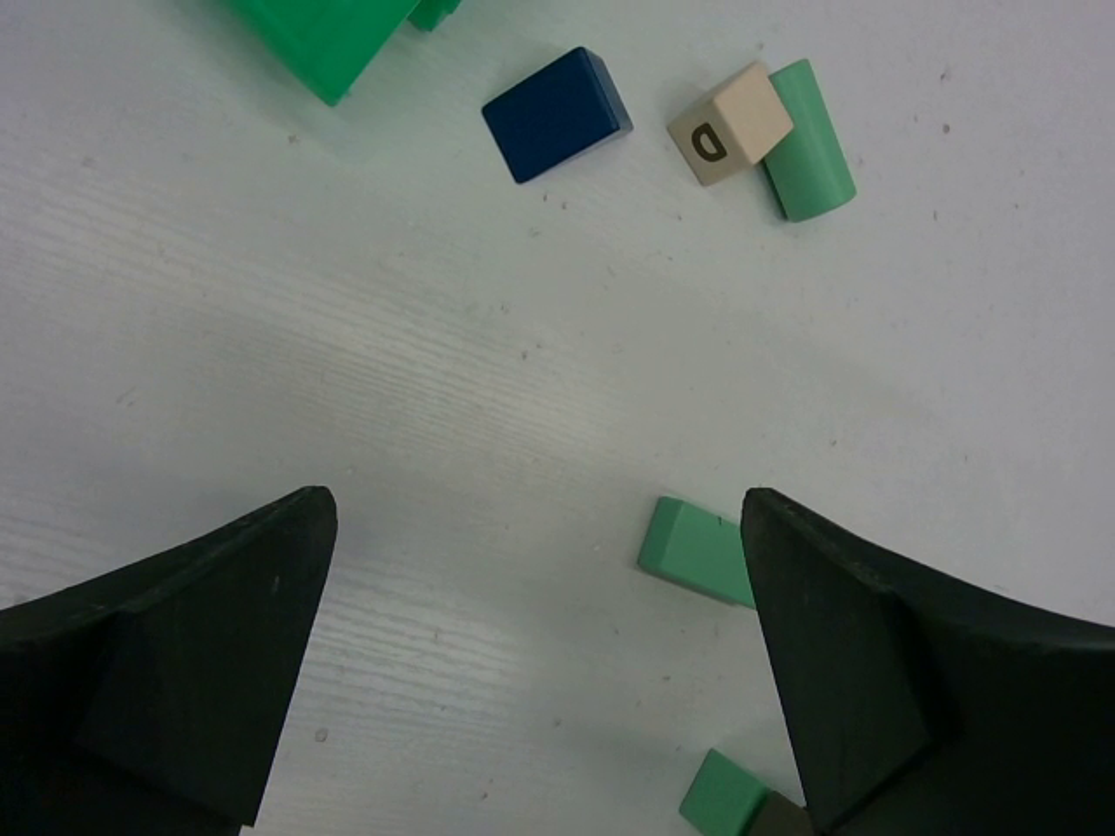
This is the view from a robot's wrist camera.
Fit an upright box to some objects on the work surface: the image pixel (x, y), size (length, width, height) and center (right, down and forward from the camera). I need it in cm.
- dark blue block: [572, 105], [3.6, 3.0, 2.6], [-0.1, -10.3, 23.3] cm
- wooden letter cube: [729, 131], [3.4, 3.0, 2.7], [6.7, -11.4, 26.7] cm
- green cylinder: [809, 171], [5.9, 2.6, 2.7], [9.6, -11.2, 28.1] cm

